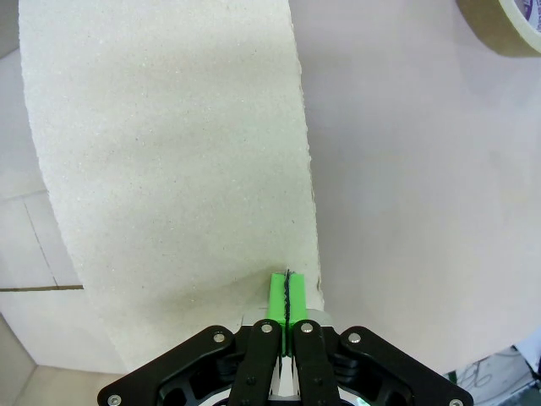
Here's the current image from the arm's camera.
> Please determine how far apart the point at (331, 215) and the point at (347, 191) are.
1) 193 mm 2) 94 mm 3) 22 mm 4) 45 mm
3
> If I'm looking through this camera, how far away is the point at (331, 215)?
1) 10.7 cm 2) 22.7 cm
2
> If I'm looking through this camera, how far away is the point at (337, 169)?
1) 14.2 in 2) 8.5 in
2
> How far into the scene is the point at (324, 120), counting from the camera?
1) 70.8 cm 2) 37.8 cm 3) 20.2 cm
3
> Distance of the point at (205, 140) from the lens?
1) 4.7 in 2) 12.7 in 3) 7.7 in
1
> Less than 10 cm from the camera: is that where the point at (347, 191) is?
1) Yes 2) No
2
